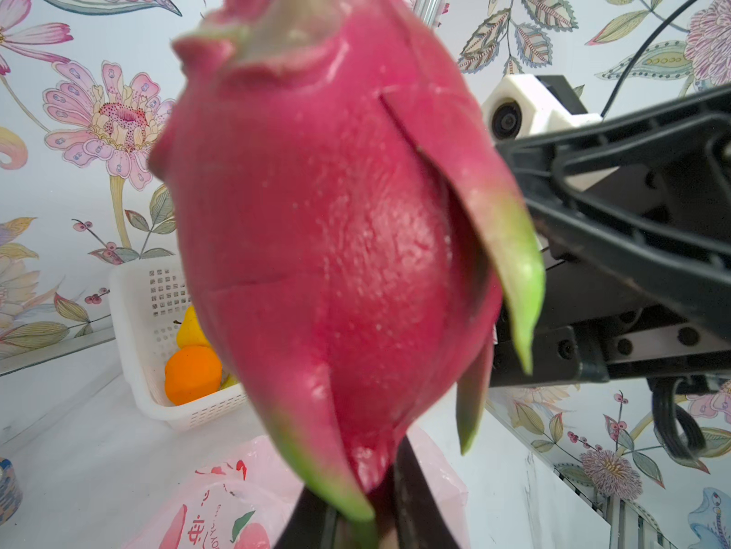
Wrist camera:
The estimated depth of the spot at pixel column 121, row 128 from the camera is 39 cm.
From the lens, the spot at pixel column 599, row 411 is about 56 cm away.
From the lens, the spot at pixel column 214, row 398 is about 35 cm away.
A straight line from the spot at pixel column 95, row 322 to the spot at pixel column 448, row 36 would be 79 cm long.
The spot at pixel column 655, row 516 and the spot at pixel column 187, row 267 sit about 82 cm from each other.
